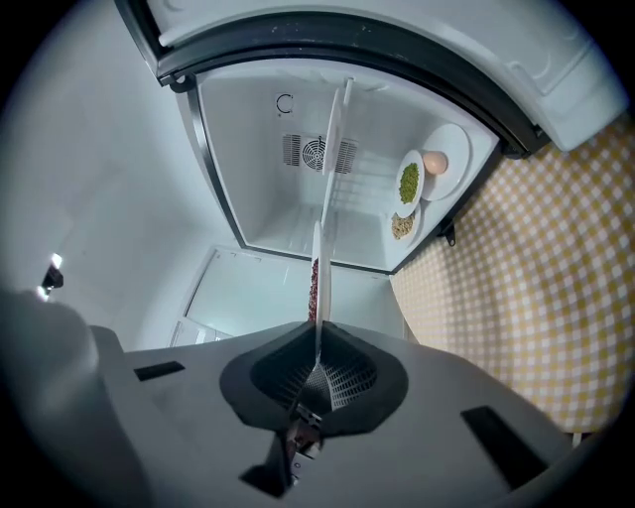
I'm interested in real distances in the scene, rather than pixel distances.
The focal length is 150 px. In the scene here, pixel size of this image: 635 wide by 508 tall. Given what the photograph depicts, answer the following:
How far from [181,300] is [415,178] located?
218.0 cm

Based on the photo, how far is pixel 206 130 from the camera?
157mm

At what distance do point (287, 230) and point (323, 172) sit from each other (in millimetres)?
229

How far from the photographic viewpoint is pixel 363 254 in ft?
1.333

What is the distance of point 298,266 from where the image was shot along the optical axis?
5.535 feet

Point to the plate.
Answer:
(321, 259)

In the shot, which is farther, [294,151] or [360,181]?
[360,181]

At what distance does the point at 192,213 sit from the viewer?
1.580m

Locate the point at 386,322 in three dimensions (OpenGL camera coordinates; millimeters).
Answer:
(713, -755, -1390)

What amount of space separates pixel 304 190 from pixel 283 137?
17.3 cm

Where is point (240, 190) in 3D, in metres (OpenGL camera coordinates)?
(-0.167, 0.131, -0.291)

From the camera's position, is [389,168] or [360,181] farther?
[360,181]

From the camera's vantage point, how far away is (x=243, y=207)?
321mm

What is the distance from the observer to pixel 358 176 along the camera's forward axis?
1.291 feet

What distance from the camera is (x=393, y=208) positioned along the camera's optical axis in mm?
390

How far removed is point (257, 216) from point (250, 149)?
175 millimetres

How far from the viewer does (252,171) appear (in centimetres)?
31.0

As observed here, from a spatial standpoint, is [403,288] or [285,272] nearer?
[403,288]
